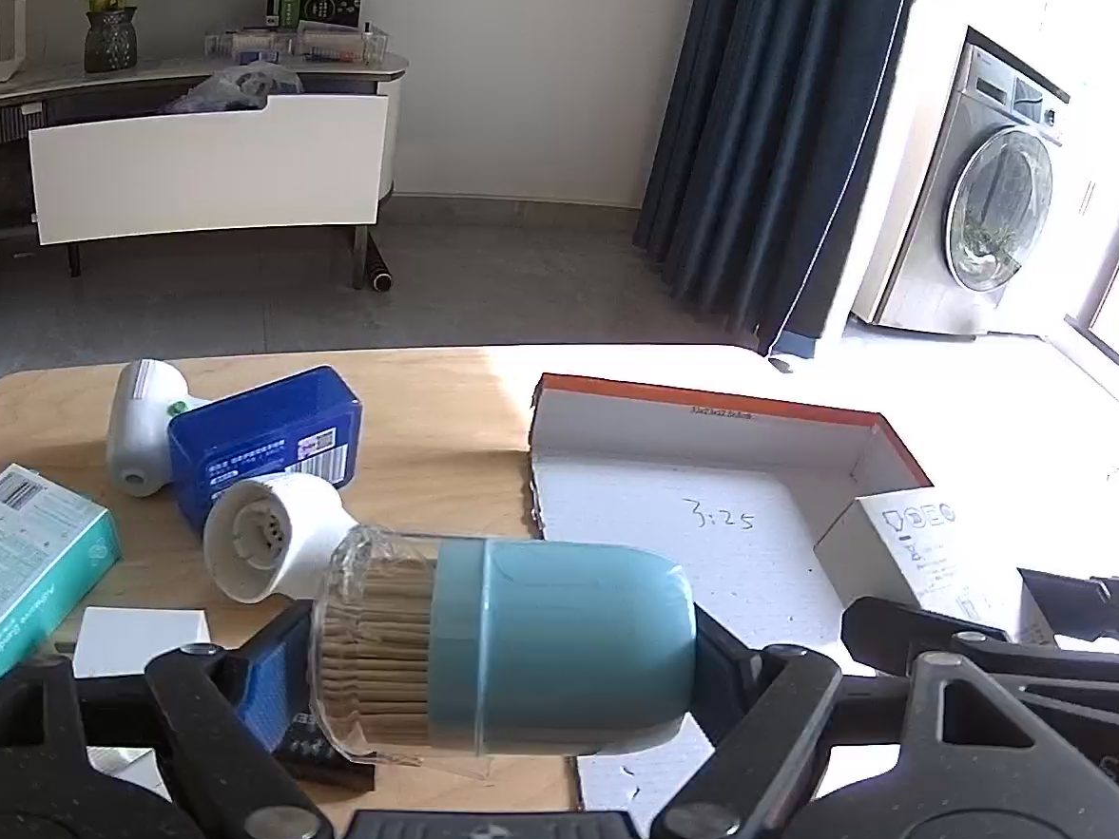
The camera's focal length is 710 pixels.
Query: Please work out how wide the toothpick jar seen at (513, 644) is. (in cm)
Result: 3.8 cm
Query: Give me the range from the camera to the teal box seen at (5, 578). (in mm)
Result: 237 mm
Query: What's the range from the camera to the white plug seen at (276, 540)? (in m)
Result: 0.277 m
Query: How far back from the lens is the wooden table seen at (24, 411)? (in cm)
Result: 36.8 cm
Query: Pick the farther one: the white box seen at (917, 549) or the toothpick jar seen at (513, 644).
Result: the white box
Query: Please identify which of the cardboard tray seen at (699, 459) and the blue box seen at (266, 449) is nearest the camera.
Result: the blue box
